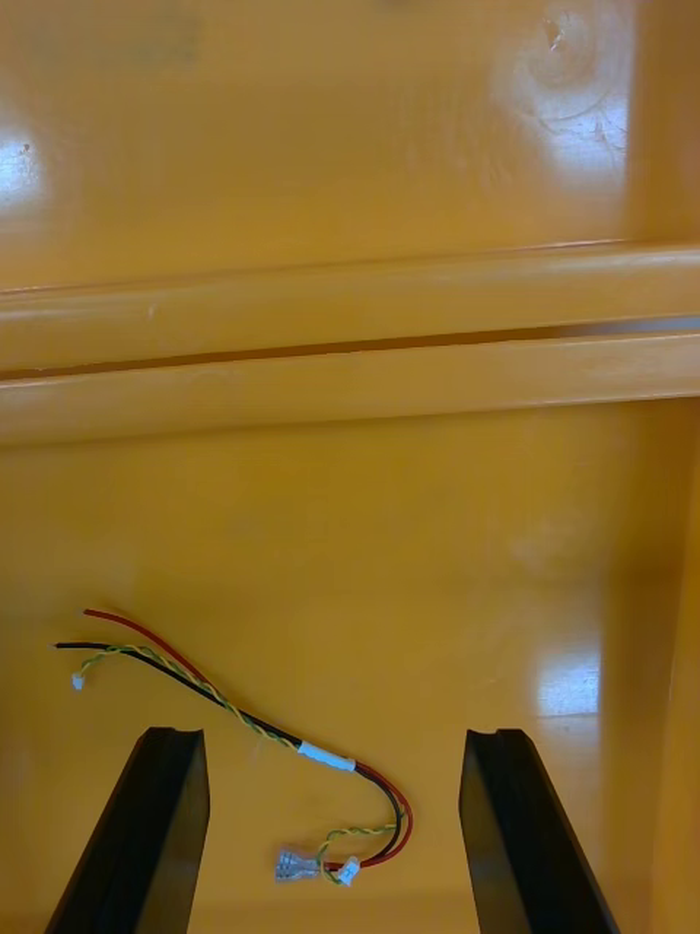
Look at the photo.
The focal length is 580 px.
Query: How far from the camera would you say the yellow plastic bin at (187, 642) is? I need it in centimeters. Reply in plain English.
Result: About 21.9 cm.
